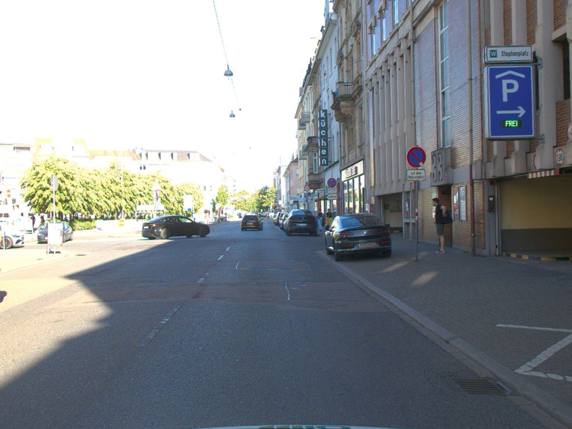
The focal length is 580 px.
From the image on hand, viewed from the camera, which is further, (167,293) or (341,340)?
(167,293)

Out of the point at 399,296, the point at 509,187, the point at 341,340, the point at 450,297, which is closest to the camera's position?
the point at 341,340

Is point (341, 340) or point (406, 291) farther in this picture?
point (406, 291)

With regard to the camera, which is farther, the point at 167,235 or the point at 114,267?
the point at 167,235

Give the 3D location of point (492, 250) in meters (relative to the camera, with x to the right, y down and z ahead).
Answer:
(6.03, 1.01, 16.96)

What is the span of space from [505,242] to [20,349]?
14.2 metres

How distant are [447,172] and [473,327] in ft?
40.6

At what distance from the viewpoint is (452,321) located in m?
8.32

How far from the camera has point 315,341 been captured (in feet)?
23.6

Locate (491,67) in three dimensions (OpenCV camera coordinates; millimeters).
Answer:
(4596, -3130, 12986)

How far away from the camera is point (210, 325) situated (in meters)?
7.98

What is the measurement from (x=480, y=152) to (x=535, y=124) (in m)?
3.12

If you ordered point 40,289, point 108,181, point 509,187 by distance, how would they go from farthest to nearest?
1. point 108,181
2. point 509,187
3. point 40,289

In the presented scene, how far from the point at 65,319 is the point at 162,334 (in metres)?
2.47

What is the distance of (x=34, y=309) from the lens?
1014 cm

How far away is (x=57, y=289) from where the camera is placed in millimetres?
12887

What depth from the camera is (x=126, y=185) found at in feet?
251

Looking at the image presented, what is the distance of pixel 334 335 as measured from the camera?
755 cm

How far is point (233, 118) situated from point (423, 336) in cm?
3409

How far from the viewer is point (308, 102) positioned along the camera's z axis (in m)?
73.9

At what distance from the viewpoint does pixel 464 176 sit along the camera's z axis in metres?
18.5

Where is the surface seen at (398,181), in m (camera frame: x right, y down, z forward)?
(5.11, -1.44, 26.37)

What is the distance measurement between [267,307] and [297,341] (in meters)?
2.52
